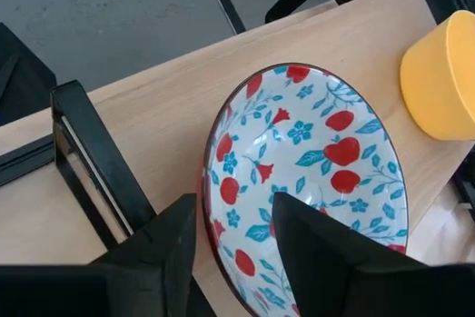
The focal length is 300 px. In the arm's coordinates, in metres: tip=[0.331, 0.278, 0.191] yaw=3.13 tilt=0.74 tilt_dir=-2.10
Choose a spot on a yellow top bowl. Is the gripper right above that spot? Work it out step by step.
Yellow top bowl: at (450, 65)
Spot straight below the gripper: (189, 217)
Gap right in the picture ≈ 0.200 m
Gap up in the picture ≈ 0.118 m
Picture right, in the arm's axes = (cos(yaw), sin(yaw)) = (cos(3.13), sin(3.13)) = (-1.000, 0.012)
Picture up, in the arm's axes = (-sin(yaw), cos(yaw)) = (-0.012, -1.000)
Move = gap right × picture right + gap up × picture up = 0.200 × (-1.000, 0.012) + 0.118 × (-0.012, -1.000) = (-0.201, -0.116) m
Goal = tip + move = (0.331, 0.278) + (-0.201, -0.116) = (0.130, 0.162) m
Length of the move = √((-0.201)² + (-0.116)²) = 0.232 m
Lined up (within 0.02 m)? 0.232 ≥ 0.02, so no
